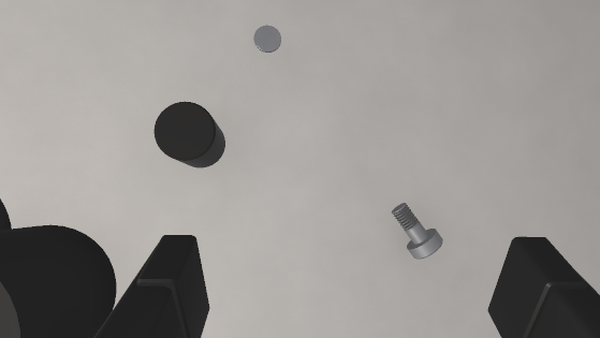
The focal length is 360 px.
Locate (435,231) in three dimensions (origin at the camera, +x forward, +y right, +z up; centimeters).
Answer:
(23.4, 8.9, -4.1)

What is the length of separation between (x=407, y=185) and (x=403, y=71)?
0.082 meters

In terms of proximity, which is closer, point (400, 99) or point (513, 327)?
point (513, 327)

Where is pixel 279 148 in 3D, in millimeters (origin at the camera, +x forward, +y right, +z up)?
(246, -14, 14)

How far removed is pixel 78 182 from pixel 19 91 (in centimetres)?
7.0

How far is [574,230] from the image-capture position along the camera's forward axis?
260 millimetres

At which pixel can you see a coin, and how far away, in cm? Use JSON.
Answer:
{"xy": [267, 39], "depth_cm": 25.0}

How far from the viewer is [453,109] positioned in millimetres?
260

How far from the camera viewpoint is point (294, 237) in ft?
0.794

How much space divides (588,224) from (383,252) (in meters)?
0.158

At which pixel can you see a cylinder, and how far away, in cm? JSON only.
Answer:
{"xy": [189, 134], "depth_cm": 19.6}

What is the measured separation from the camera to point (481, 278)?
9.88 inches

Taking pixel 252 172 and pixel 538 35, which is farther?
pixel 538 35

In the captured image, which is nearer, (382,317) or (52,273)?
(52,273)

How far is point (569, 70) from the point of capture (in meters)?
0.271

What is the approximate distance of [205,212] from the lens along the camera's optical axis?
0.782 ft

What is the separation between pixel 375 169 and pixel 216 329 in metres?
0.150

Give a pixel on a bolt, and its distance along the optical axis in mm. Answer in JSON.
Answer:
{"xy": [416, 233], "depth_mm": 232}

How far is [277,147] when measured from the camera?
0.246 meters

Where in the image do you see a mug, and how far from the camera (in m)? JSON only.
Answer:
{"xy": [33, 287], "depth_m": 0.157}

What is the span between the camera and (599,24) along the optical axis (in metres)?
0.276
